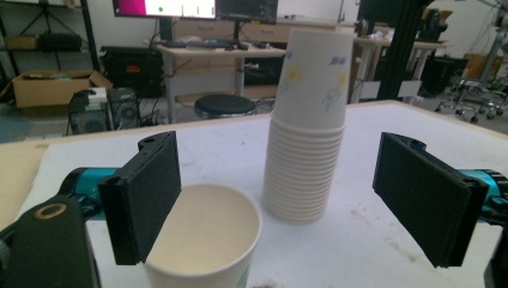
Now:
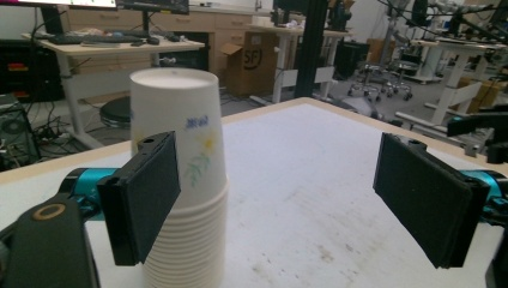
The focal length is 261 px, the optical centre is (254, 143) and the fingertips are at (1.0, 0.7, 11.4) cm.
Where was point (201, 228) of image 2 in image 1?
[324, 151]
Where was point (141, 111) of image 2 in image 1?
[298, 52]
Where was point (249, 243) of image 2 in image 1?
[346, 195]
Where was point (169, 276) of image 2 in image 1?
[289, 190]
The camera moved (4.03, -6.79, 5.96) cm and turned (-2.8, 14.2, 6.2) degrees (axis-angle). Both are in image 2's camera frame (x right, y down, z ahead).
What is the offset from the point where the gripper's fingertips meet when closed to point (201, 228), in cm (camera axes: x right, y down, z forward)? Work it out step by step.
In image 1: (324, 151)
Lens distortion: small
Corrected for the turn = (324, 151) rotated by (2.8, -14.2, -6.2) degrees = (258, 134)
Parallax in y = 134 − 228 = -94 px
Pixels from centre = 134 − 143 = -9 px
Depth = (focal length × move down − pixels from centre × move ahead) ÷ parallax = (261 × (-6.79) − (-9) × 5.96) ÷ (-94) = (-1772.19 − (-53.64)) ÷ (-94) = -1718.55 ÷ (-94) = 18.3 cm
Right of the camera = (x − centre x) × depth ÷ focal length = (201 − 254) × 18.3 ÷ 261 = -3.7 cm
Down from the camera = (y − centre y) × depth ÷ focal length = (228 − 143) × 18.3 ÷ 261 = 6.0 cm
From the fingertips = (right, down, depth) − fingertips = (-3.7, 6.0, 18.3) − (1.0, 0.7, 11.4) = (-4.7, 5.3, 6.9) cm
Between the fingers? no
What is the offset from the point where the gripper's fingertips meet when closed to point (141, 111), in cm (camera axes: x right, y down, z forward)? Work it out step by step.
In image 1: (298, 52)
Lens distortion: small
Corrected for the turn = (298, 52) rotated by (2.8, -14.2, -6.2) degrees = (222, 37)
Parallax in x = 222 − 141 = 81 px
Pixels from centre = 222 − 254 = -32 px
Depth = (focal length × move right − pixels from centre × move ahead) ÷ parallax = (261 × 4.03 − (-32) × 5.96) ÷ 81 = (1051.83 − (-190.72)) ÷ 81 = 1242.55 ÷ 81 = 15.3 cm
Right of the camera = (x − centre x) × depth ÷ focal length = (141 − 254) × 15.3 ÷ 261 = -6.6 cm
Down from the camera = (y − centre y) × depth ÷ focal length = (111 − 143) × 15.3 ÷ 261 = -1.9 cm
From the fingertips = (right, down, depth) − fingertips = (-6.6, -1.9, 15.3) − (1.0, 0.7, 11.4) = (-7.6, -2.6, 3.9) cm
Between the fingers? no
